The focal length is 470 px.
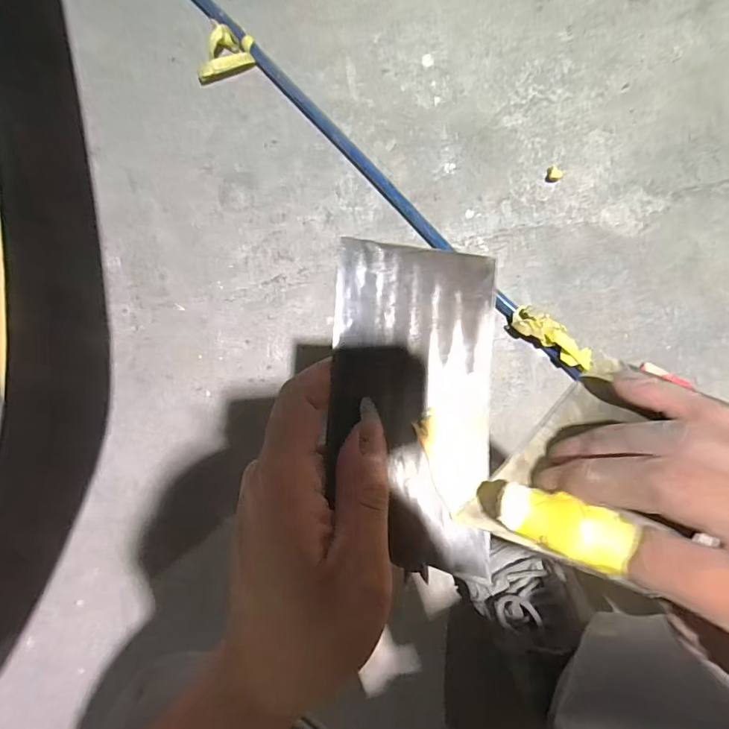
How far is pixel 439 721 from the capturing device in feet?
1.548

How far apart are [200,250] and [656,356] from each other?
48.8 cm

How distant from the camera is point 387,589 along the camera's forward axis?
17.6cm

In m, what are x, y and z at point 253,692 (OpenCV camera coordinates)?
(-0.041, 0.122, 0.174)

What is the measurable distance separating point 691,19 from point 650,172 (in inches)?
6.20

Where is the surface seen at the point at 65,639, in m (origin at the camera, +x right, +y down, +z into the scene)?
(-0.327, 0.301, 0.512)

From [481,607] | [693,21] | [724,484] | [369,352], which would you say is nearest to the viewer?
[724,484]

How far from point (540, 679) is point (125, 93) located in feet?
2.287

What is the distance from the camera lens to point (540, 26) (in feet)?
1.596

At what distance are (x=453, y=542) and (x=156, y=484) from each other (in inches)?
15.96

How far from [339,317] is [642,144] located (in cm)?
44.9

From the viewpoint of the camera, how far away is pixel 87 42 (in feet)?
1.720

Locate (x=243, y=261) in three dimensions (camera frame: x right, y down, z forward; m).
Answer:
(-0.131, -0.112, 0.505)

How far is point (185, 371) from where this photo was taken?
0.506 metres

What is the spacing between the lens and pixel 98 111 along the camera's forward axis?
520 mm

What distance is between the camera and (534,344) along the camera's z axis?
1.555 feet

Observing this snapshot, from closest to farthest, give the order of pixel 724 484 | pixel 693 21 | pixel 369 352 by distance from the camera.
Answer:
pixel 724 484 < pixel 369 352 < pixel 693 21

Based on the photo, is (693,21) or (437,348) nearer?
(437,348)

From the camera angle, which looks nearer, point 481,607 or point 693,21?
point 481,607

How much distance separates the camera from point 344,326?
0.666 ft

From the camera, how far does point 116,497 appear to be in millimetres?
505

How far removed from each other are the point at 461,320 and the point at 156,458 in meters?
0.415

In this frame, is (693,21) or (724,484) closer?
(724,484)
